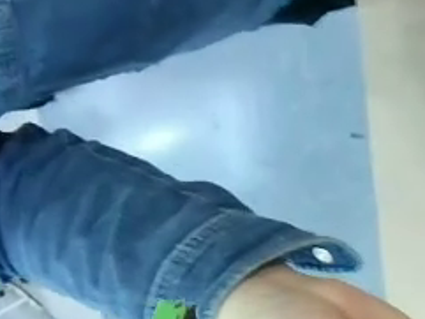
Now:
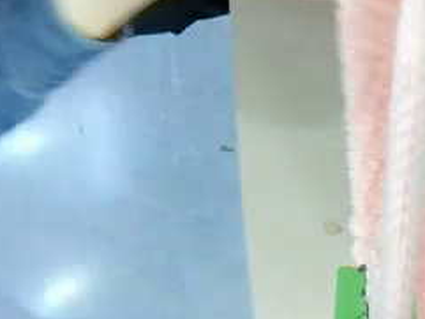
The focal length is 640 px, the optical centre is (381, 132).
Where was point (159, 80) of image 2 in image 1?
[288, 71]
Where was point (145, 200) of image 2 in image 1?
[278, 188]
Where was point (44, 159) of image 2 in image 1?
[177, 153]
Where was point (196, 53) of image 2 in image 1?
[323, 44]
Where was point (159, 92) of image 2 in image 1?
[288, 83]
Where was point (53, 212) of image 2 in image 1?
hidden
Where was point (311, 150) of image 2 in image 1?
out of view
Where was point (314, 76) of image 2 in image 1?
out of view
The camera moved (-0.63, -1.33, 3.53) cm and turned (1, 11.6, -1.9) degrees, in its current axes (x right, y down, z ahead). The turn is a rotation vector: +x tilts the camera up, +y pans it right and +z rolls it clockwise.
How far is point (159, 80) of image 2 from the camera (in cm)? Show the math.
Match in image 1: (288, 71)
Lens distortion: too large to triangulate
Depth by eye ~ 181.2 cm
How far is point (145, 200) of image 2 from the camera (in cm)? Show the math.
Match in image 1: (278, 188)
Lens distortion: too large to triangulate
Depth by eye ~ 201.0 cm
